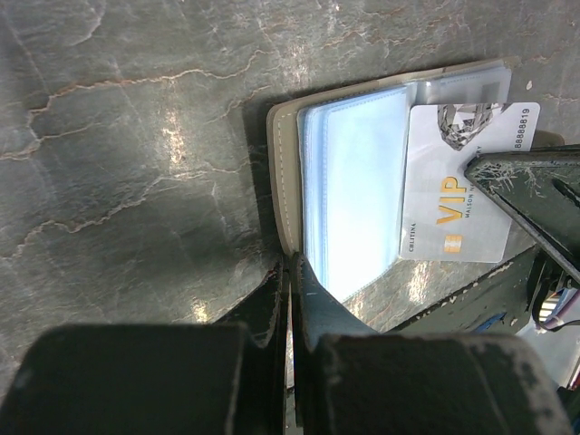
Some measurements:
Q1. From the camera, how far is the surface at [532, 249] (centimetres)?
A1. Estimated at 34.7 cm.

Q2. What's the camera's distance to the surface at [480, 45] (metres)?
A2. About 0.188 m.

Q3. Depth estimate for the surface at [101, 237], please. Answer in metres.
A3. Depth: 0.110 m.

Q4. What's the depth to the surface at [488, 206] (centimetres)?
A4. Its depth is about 17.6 cm.

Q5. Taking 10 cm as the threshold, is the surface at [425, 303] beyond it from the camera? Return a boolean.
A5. True

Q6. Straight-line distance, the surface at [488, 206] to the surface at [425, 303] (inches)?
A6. Approximately 4.0 in.

